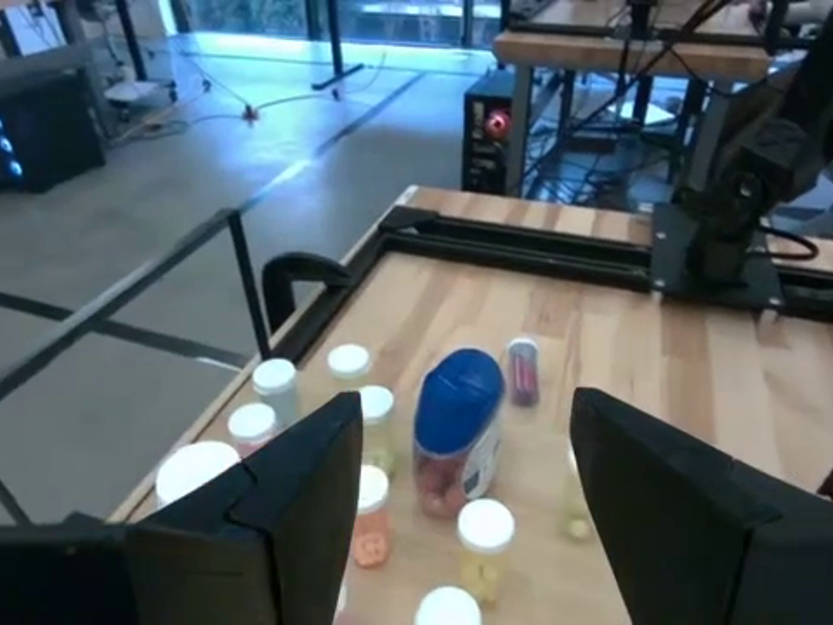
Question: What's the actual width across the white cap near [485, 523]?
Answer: Approximately 1 inch.

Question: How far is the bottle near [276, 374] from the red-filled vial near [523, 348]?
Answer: 9 inches or so.

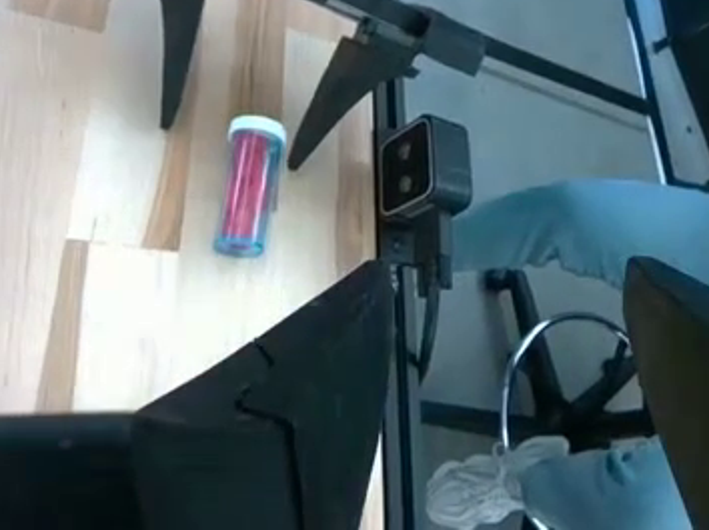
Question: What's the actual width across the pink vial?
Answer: Approximately 1 inch.

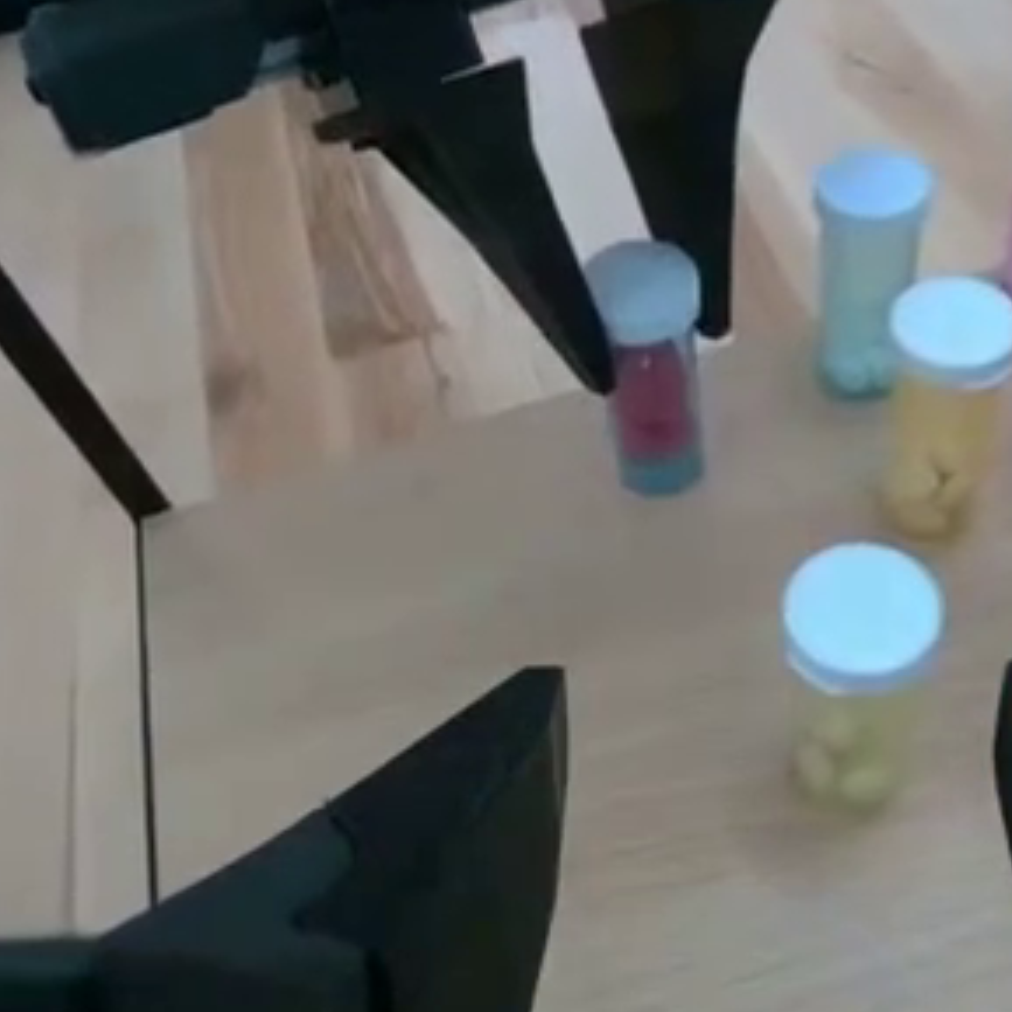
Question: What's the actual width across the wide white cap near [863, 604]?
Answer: Approximately 1 inch.

